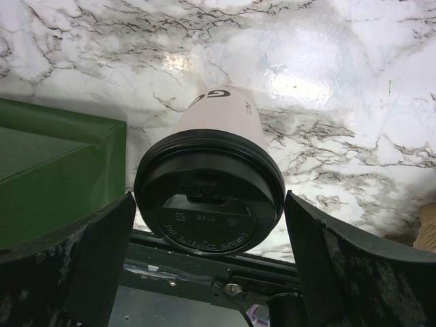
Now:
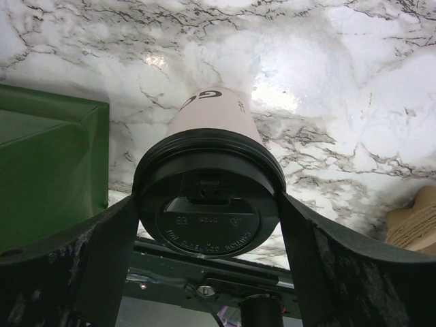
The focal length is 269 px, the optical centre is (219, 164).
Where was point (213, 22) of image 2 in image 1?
[216, 24]
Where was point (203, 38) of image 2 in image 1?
[208, 40]
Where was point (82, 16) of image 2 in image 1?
[95, 31]
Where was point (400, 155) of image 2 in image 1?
[430, 145]
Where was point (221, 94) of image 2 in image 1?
[229, 93]
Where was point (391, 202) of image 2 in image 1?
[424, 196]
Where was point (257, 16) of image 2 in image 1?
[260, 12]
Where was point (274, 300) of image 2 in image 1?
[302, 298]
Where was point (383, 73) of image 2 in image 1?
[402, 58]
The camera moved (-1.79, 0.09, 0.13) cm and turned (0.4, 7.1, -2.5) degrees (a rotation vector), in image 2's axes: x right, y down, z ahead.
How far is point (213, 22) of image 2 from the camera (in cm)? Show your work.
In image 1: (216, 24)
Lens distortion: small
Without the rotation = (216, 24) rotated by (-0.4, -7.1, 2.5) degrees = (189, 25)
Parallax in x = 189 - 213 = -24 px
Pixels from centre = 189 - 219 = -30 px
Depth = (focal length * move right - pixels from centre * move ahead) / parallax = (269 * (-1.79) - (-30) * 0.13) / (-24) = (-481.51 - (-3.9)) / (-24) = -477.61 / (-24) = 19.9 cm
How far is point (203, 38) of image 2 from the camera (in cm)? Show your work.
In image 1: (208, 40)
Lens distortion: small
Without the rotation = (208, 40) rotated by (-0.4, -7.1, 2.5) degrees = (180, 40)
Parallax in x = 180 - 203 = -23 px
Pixels from centre = 180 - 219 = -39 px
Depth = (focal length * move right - pixels from centre * move ahead) / parallax = (269 * (-1.79) - (-39) * 0.13) / (-23) = (-481.51 - (-5.07)) / (-23) = -476.44 / (-23) = 20.7 cm
